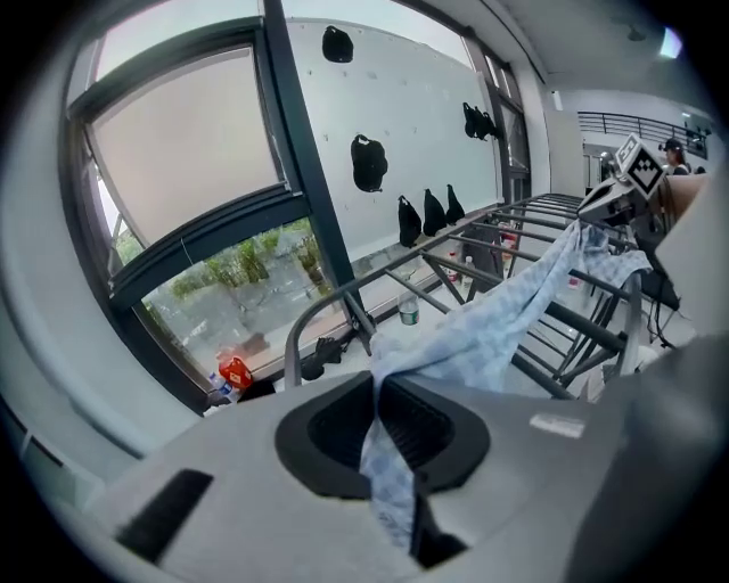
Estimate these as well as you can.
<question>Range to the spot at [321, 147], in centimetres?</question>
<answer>55.1 cm.</answer>
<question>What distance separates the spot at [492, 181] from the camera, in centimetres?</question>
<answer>116.9 cm.</answer>
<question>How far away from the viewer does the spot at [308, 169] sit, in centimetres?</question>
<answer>47.9 cm.</answer>
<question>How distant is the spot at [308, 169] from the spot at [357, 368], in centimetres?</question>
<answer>79.2 cm.</answer>
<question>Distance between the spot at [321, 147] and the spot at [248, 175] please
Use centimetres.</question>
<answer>29.7 cm.</answer>
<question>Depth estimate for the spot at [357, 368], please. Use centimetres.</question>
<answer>71.0 cm.</answer>
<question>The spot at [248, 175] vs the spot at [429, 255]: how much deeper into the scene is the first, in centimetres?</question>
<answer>7.1 cm.</answer>
